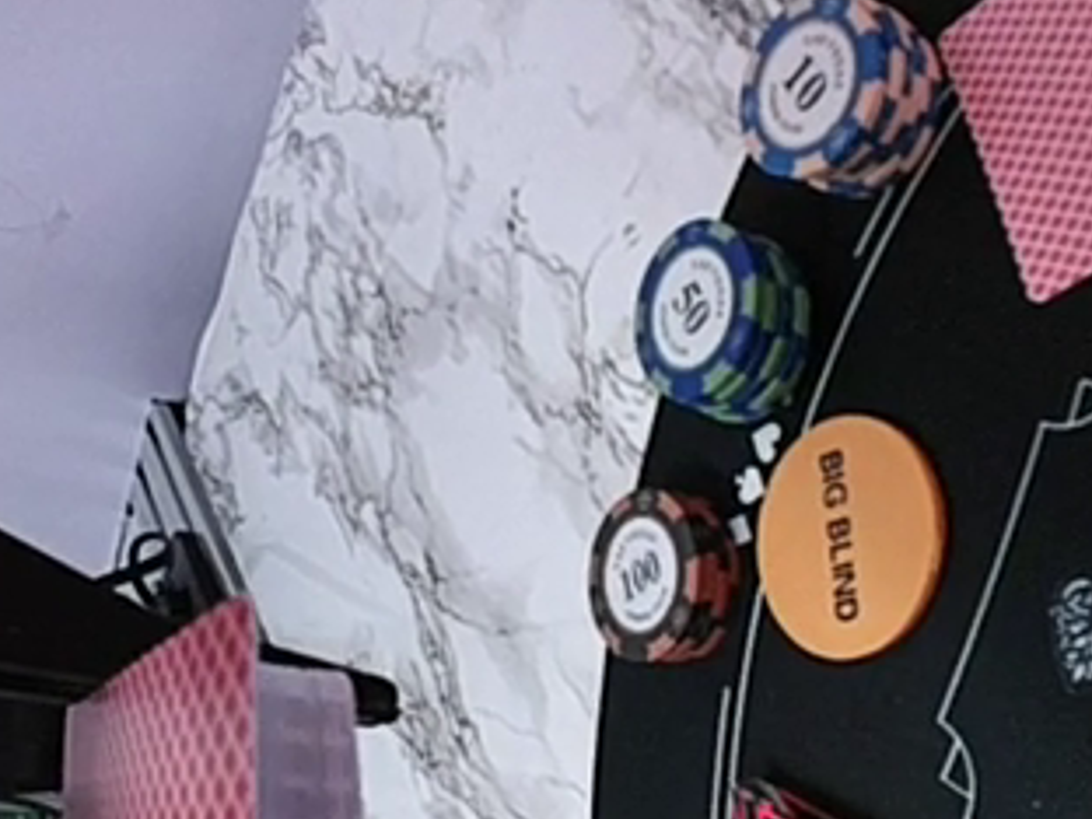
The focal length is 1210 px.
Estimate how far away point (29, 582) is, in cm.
13.1
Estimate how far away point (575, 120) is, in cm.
34.3
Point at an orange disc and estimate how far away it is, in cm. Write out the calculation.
Pixel: (852, 537)
Endpoints: (850, 418), (850, 659)
Size in pixels = 659 - 418 = 241 px
True size ≈ 4.8 cm
Distance = focal length · true size / size in pixels = 1210 · 4.8 / 241 = 24.1 cm
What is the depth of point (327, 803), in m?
0.099
